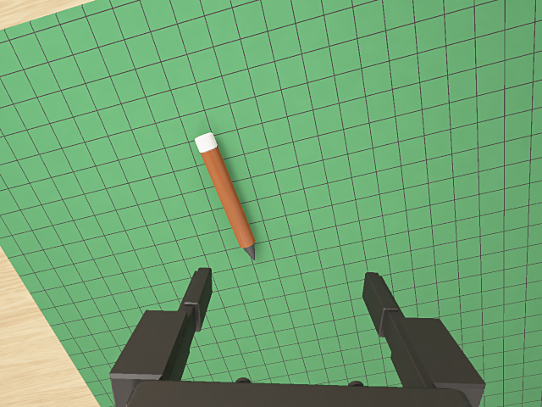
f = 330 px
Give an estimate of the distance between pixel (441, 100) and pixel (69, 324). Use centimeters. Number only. 42.8
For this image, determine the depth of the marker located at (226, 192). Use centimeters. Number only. 28.3
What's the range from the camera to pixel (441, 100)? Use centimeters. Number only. 26.9
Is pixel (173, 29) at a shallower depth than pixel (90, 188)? Yes
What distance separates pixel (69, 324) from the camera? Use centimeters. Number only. 35.7
